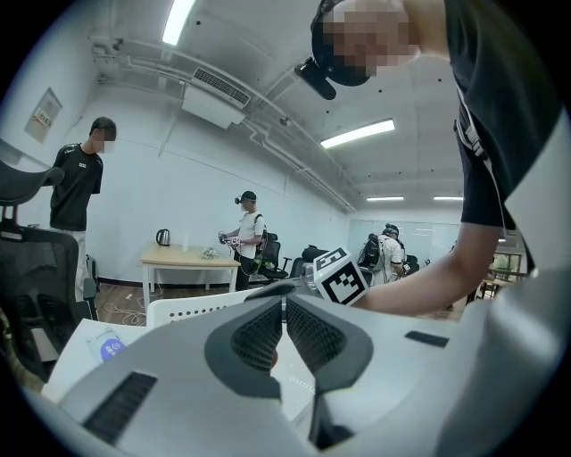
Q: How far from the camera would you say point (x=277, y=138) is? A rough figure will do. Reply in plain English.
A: I'd estimate 2.7 m.
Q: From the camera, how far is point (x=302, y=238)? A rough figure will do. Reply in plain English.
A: Close to 3.9 m.
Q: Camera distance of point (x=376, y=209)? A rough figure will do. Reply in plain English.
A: Roughly 5.1 m.
